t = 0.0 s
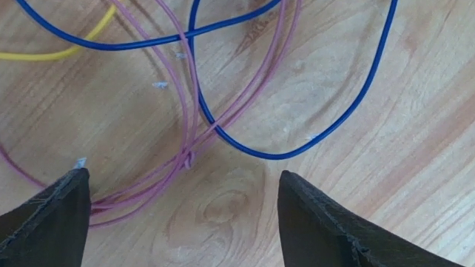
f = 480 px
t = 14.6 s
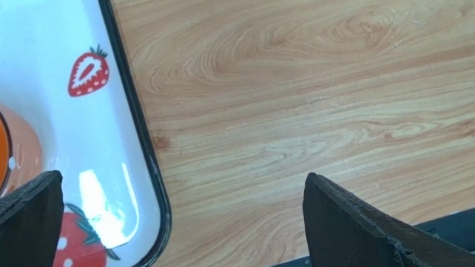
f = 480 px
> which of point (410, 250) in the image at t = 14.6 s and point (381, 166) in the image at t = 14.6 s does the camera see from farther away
Point (381, 166) in the image at t = 14.6 s
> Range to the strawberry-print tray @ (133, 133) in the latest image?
About 368 mm
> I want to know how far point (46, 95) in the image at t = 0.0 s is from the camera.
About 141 mm
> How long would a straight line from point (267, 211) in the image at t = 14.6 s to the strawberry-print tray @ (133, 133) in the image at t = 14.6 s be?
About 122 mm
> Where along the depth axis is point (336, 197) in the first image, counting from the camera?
About 172 mm
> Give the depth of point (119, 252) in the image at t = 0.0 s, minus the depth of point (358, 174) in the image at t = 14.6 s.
-243 mm
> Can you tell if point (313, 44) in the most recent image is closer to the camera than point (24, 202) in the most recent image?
No
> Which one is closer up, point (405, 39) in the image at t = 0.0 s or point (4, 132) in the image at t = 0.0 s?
Point (4, 132) in the image at t = 0.0 s
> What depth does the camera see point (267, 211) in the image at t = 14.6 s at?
About 386 mm
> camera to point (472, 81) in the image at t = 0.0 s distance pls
About 174 mm
